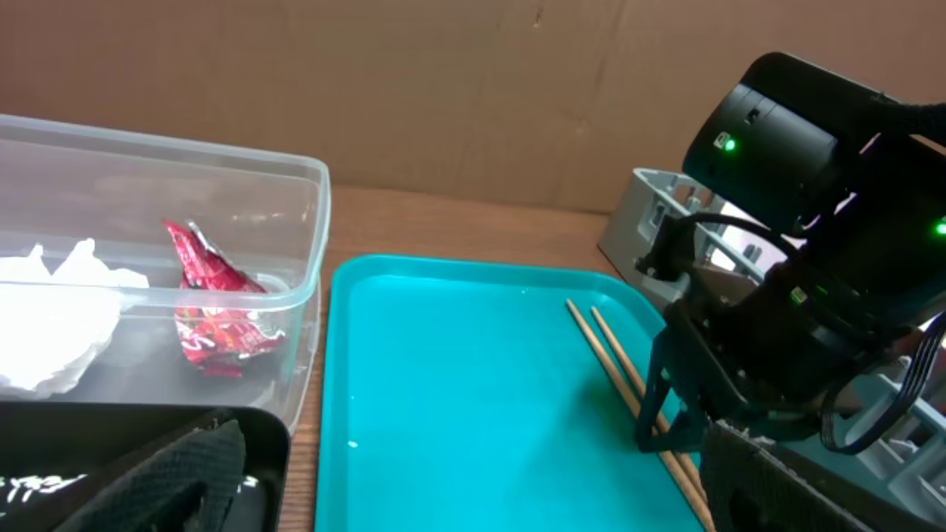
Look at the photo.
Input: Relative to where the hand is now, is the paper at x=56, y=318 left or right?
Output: Left
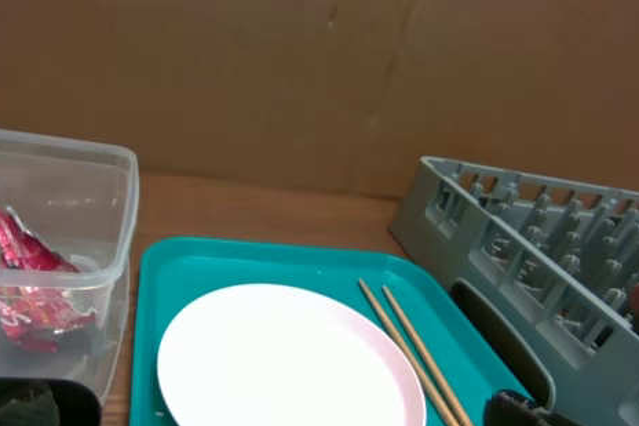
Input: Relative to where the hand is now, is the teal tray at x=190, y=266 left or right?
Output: Left
